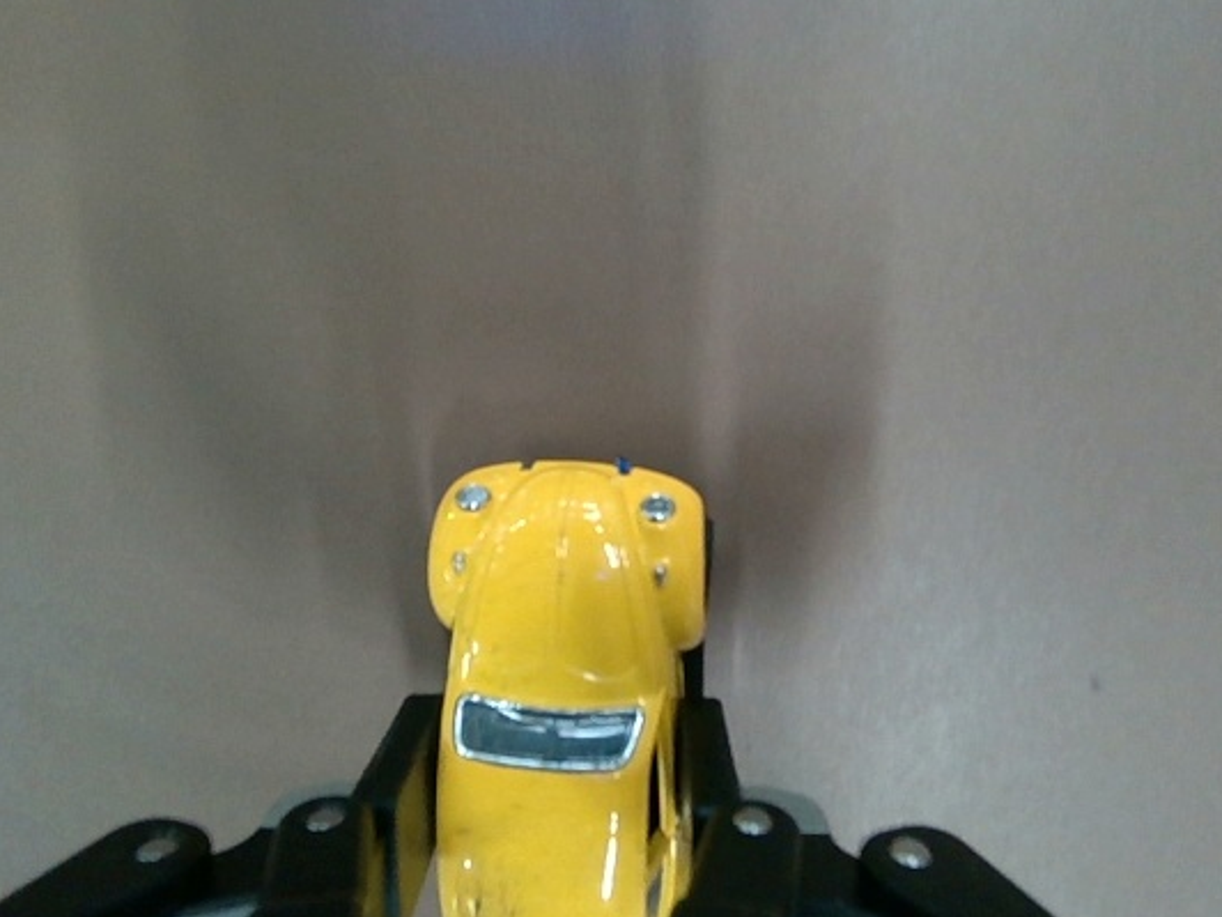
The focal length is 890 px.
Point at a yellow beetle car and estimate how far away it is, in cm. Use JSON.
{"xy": [563, 731], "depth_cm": 13.1}
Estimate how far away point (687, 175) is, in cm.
14.2
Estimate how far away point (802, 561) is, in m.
0.153
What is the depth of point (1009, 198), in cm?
13.7
